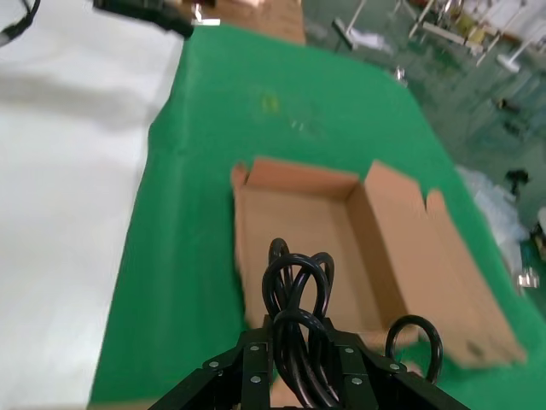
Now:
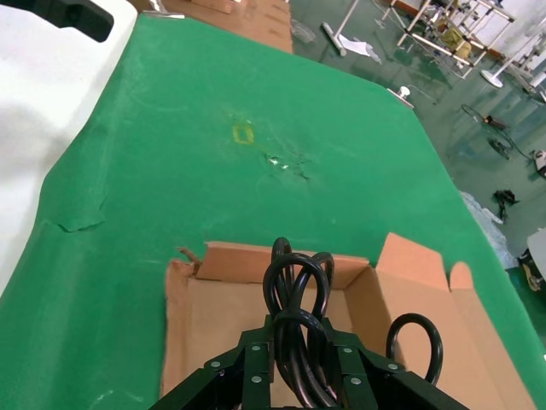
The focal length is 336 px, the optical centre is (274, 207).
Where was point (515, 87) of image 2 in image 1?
[534, 72]
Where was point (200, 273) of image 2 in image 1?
[249, 182]
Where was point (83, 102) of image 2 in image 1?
[161, 84]
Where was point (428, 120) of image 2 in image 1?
[441, 107]
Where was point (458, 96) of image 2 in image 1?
[473, 83]
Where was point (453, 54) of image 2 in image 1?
[466, 41]
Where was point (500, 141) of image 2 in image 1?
[515, 124]
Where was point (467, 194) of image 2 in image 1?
[480, 173]
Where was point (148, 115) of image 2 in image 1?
[204, 92]
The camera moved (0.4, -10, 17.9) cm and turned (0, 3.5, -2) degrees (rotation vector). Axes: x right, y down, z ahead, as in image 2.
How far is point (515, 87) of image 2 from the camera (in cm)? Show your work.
Match in image 1: (534, 72)
Lens distortion: small
Without the rotation = (534, 72) rotated by (0, -3.5, 2) degrees = (507, 86)
Parallax in x = 507 - 515 = -8 px, too small to triangulate
Depth by eye: about 489.8 cm
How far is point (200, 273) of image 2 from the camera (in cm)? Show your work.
Match in image 1: (249, 182)
Lens distortion: small
Without the rotation = (249, 182) rotated by (0, -3.5, 2) degrees = (229, 181)
Parallax in y = 181 - 273 = -92 px
Pixels from centre = 181 - 207 = -26 px
Depth = (focal length * move down - pixels from centre * move ahead) / parallax = (336 * (-10) - (-26) * 17.9) / (-92) = (-3360 - (-465.4)) / (-92) = -2894.6 / (-92) = 31.5 cm
